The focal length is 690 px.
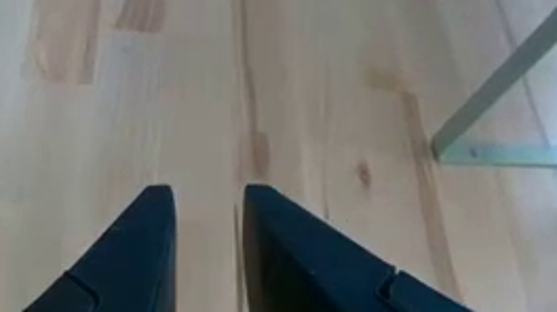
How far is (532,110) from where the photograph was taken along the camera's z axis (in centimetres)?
51.8

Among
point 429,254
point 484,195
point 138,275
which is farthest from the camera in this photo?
point 484,195

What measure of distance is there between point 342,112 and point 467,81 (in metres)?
0.108

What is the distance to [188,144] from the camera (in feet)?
1.337

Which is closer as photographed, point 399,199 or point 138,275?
point 138,275

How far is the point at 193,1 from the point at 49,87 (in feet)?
0.408

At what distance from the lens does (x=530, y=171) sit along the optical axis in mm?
487

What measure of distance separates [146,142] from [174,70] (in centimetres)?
5.8

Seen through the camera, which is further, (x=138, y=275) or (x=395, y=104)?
(x=395, y=104)

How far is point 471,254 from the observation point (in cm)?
43.7

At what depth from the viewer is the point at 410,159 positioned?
0.458 m

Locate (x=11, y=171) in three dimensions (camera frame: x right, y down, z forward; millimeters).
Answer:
(-146, 9, 359)

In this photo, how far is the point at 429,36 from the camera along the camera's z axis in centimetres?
52.4

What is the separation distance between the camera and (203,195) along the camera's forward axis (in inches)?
15.51

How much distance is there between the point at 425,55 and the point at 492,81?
0.107 metres

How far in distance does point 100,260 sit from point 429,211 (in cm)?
38.3

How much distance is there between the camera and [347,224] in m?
0.418

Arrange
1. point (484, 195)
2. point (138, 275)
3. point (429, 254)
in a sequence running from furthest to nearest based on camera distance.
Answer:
point (484, 195)
point (429, 254)
point (138, 275)

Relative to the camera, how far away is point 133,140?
0.395 m

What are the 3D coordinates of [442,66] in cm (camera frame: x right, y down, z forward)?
(11.3, -6.5, 51.2)

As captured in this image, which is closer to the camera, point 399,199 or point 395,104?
point 399,199

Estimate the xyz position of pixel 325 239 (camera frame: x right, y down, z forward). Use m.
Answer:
(0.005, 0.010, 0.088)
